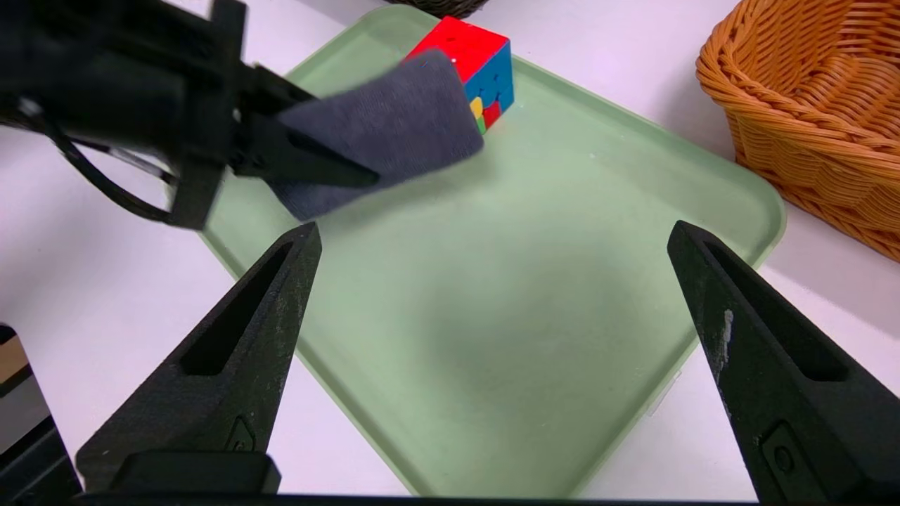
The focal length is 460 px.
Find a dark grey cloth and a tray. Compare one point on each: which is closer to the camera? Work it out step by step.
Dark grey cloth: at (398, 124), depth ≈ 23.2 cm
Tray: at (498, 341), depth ≈ 26.4 cm
Compare the depths: 23.2 < 26.4
Closer: dark grey cloth
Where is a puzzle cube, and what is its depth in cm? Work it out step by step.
Pixel: (473, 46)
Opposite edges: (436, 26), (511, 102)
Apparent size = √((511 - 436)² + (102 - 26)²) = 107 px
Real size ≈ 7.6 cm
Distance = focal length × real size / apparent size = 460 × 7.6 / 107 = 32.7 cm
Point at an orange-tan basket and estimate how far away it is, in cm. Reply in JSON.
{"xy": [798, 64], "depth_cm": 29.4}
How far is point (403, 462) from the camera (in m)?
0.243
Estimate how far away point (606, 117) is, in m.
0.329
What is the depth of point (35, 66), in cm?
15.5
